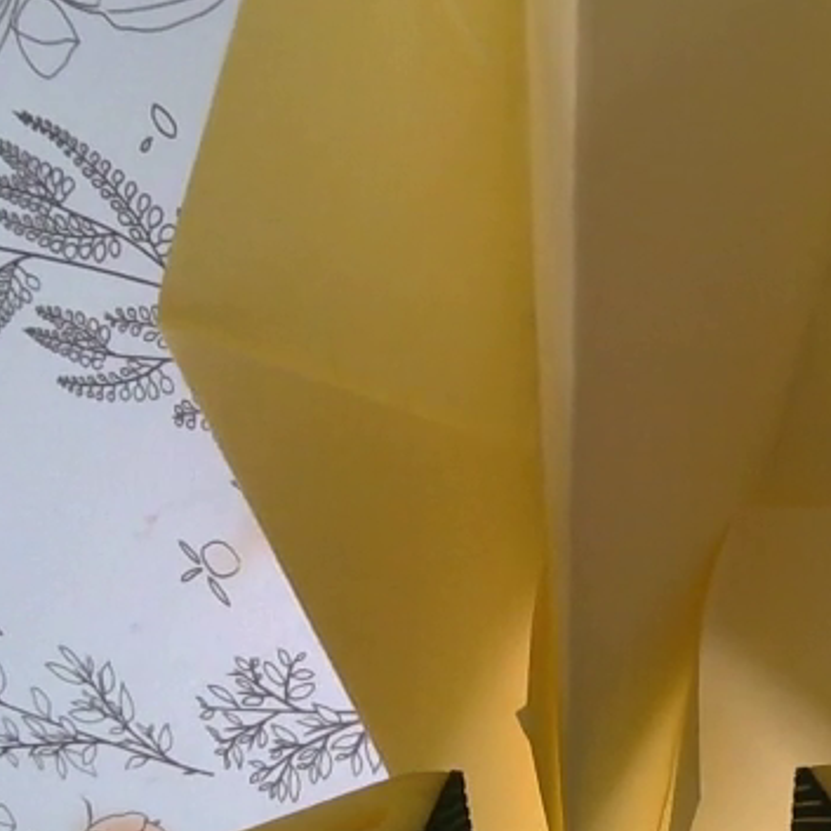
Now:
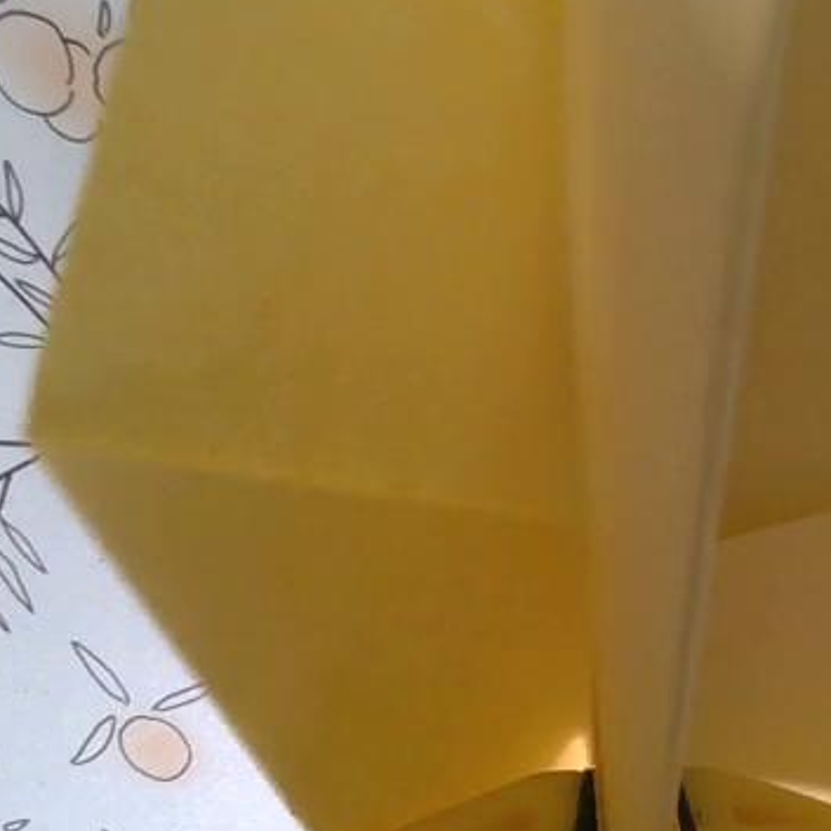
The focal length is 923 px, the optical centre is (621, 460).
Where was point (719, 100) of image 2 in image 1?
out of view
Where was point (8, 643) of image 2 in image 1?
out of view
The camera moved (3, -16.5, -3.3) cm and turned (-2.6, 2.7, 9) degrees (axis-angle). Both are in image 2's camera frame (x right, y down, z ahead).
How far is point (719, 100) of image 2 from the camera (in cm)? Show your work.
In image 1: out of view, so can't triangulate
Estimated depth ≈ 7.9 cm
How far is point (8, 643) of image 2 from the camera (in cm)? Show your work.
In image 1: out of view, so can't triangulate
Estimated depth ≈ 10.9 cm
